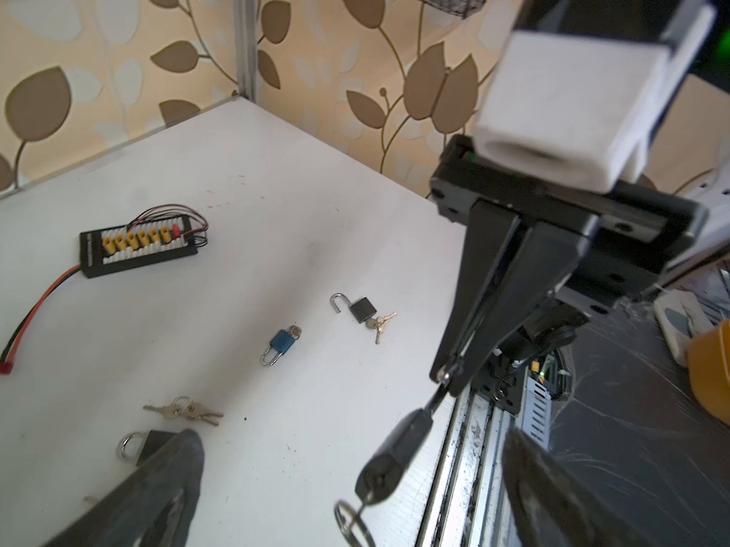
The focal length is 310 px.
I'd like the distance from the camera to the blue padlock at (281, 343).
40.1 cm.
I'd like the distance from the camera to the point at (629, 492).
41.1 cm.
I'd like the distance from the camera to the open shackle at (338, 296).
47.9 cm.
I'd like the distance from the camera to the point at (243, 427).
34.3 cm.
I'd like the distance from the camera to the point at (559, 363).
50.2 cm.
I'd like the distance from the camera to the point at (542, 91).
6.5 cm.
